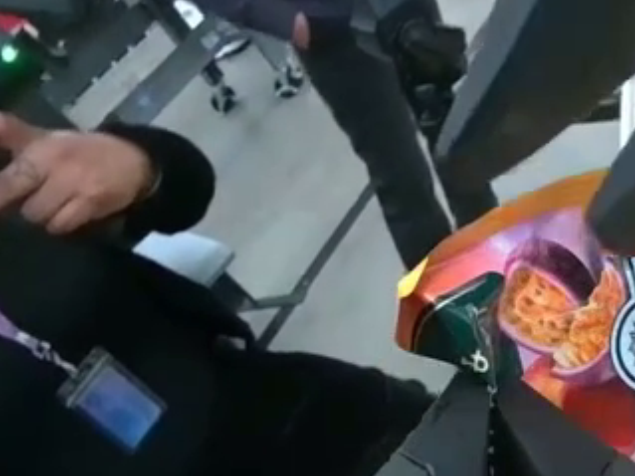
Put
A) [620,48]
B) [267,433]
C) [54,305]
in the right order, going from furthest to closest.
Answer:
[267,433]
[54,305]
[620,48]

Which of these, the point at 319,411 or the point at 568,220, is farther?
the point at 319,411

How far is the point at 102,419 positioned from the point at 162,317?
15.5 cm

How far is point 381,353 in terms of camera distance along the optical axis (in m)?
1.81

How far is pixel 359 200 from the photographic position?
244.9 cm

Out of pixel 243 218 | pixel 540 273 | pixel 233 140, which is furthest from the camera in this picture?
pixel 233 140

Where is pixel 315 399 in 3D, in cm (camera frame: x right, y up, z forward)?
(-0.1, -22.7, 90.6)

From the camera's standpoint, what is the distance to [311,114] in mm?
3301

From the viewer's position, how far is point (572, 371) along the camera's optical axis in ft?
0.34

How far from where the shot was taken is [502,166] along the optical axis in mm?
119

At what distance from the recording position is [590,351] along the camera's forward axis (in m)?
0.10

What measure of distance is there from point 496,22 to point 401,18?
54.9cm

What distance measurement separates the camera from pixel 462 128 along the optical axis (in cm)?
11.3

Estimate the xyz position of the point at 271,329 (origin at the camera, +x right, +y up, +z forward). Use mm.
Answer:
(-144, -307, 2188)

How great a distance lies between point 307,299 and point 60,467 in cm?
147.5

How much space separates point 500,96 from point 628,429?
6.3 cm

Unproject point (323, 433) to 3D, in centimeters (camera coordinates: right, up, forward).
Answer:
(1.0, -27.1, 89.0)

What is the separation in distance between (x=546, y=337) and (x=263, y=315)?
218.2 centimetres

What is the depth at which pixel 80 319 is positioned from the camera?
769 mm

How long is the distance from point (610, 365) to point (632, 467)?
0.04 m

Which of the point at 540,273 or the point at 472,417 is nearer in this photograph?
the point at 472,417

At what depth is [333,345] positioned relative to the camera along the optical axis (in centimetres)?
194.8

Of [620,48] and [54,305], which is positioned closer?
[620,48]
